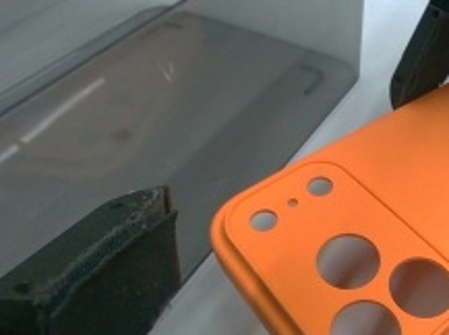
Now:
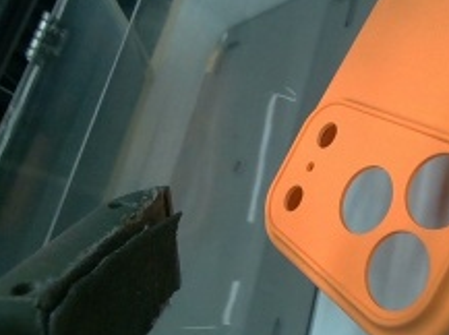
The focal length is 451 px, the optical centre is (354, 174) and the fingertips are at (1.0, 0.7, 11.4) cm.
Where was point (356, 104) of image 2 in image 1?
[356, 178]
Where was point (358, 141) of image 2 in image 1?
[353, 209]
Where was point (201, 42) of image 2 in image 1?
out of view
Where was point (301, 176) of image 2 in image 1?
[278, 206]
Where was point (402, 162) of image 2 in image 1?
[394, 248]
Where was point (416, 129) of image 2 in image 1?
[413, 229]
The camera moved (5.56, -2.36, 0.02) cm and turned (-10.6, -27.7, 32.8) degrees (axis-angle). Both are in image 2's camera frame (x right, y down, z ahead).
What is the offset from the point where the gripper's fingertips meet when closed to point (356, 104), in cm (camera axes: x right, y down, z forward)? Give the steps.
In image 1: (356, 178)
Lens distortion: small
Corrected for the turn = (356, 178) rotated by (10.6, 27.7, -32.8) degrees = (558, 22)
Shift in x = 558 - 356 = 202 px
Pixels from centre = 558 - 354 = 204 px
Depth = (focal length * move right - pixels from centre * move ahead) / shift = (451 * 5.56 - 204 * 0.02) / 202 = (2507.56 - 4.08) / 202 = 2503.48 / 202 = 12.4 cm
Right of the camera = (x - centre x) * depth / focal length = (356 - 354) * 12.4 / 451 = 0.1 cm
Down from the camera = (y - centre y) * depth / focal length = (104 - 174) * 12.4 / 451 = -1.9 cm
From the fingertips = (right, down, depth) - fingertips = (0.1, -1.9, 12.4) - (1.0, 0.7, 11.4) = (-0.9, -2.6, 1.0) cm
Between the fingers? no
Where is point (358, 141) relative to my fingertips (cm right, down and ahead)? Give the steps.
In image 1: (353, 209)
Lens distortion: small
Corrected for the turn = (353, 209) rotated by (10.6, 27.7, -32.8) degrees = (574, 54)
Shift in x = 574 - 358 = 216 px
Pixels from centre = 574 - 354 = 220 px
Depth = (focal length * move right - pixels from centre * move ahead) / shift = (451 * 5.56 - 220 * 0.02) / 216 = (2507.56 - 4.4) / 216 = 2503.16 / 216 = 11.6 cm
Right of the camera = (x - centre x) * depth / focal length = (358 - 354) * 11.6 / 451 = 0.1 cm
Down from the camera = (y - centre y) * depth / focal length = (141 - 174) * 11.6 / 451 = -0.8 cm
From the fingertips = (right, down, depth) - fingertips = (0.1, -0.8, 11.6) - (1.0, 0.7, 11.4) = (-0.9, -1.5, 0.2) cm
Between the fingers? maybe
